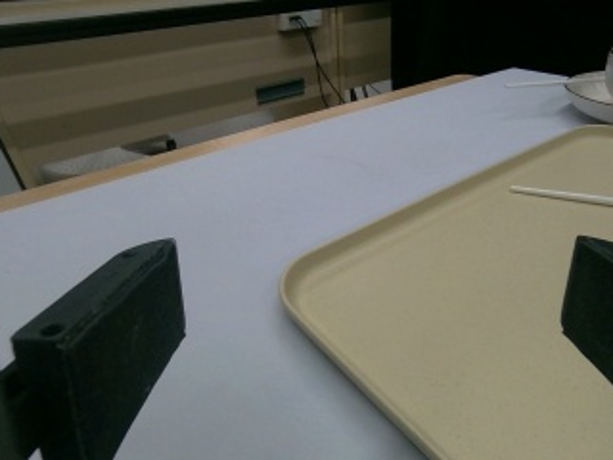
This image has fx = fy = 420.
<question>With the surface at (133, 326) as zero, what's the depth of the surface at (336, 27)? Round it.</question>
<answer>Roughly 146 centimetres</answer>
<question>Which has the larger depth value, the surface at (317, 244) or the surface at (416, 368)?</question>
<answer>The surface at (317, 244)</answer>
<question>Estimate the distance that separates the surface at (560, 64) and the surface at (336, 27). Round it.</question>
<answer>Roughly 83 centimetres</answer>
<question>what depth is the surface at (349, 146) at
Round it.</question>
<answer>Roughly 43 centimetres</answer>
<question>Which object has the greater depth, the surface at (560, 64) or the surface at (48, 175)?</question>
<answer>The surface at (48, 175)</answer>
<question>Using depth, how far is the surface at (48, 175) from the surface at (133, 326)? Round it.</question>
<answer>Roughly 141 centimetres</answer>
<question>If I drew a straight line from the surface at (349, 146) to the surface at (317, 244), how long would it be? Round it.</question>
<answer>Roughly 18 centimetres</answer>
